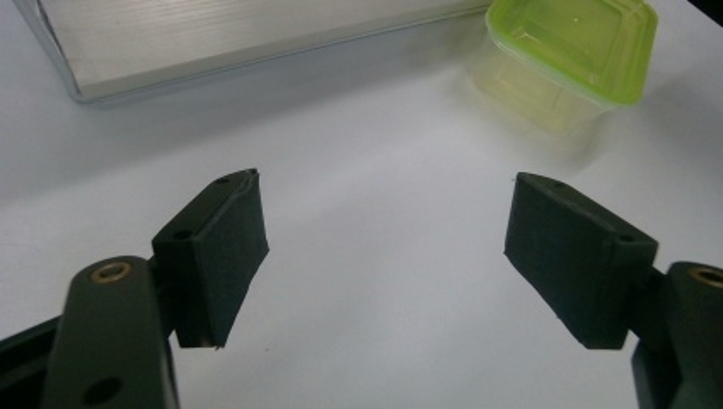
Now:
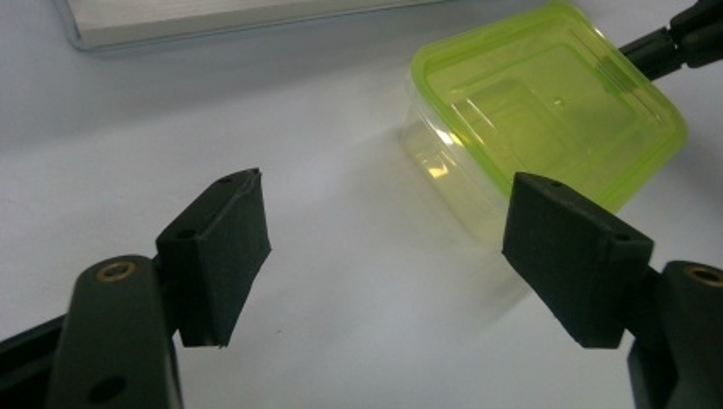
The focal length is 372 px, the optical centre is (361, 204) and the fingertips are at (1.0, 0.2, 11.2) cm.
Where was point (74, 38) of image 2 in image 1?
[74, 92]
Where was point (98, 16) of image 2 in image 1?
[94, 72]
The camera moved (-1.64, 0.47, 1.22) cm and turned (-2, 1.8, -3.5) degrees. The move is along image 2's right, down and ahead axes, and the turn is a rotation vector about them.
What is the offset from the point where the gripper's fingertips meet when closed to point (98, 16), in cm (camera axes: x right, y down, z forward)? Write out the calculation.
Same point in image 1: (94, 72)
Lens distortion: small
With the camera's turn undone = (94, 72) rotated by (2, -1.8, 3.5) degrees = (81, 37)
Parallax in y = 37 - 16 = 21 px
Pixels from centre = 37 - 204 = -167 px
Depth = (focal length * move down - pixels from centre * move ahead) / parallax = (372 * 0.47 - (-167) * 1.22) / 21 = (174.84 - (-203.74)) / 21 = 378.58 / 21 = 18.0 cm
Right of the camera ~ -12.9 cm
Down from the camera ~ -9.3 cm
Offset = (right, down, depth) - fingertips = (-12.9, -9.3, 18.0) - (1.0, 0.2, 11.2) = (-13.9, -9.5, 6.8) cm
If I closed now, would that point be between the fingertips? no
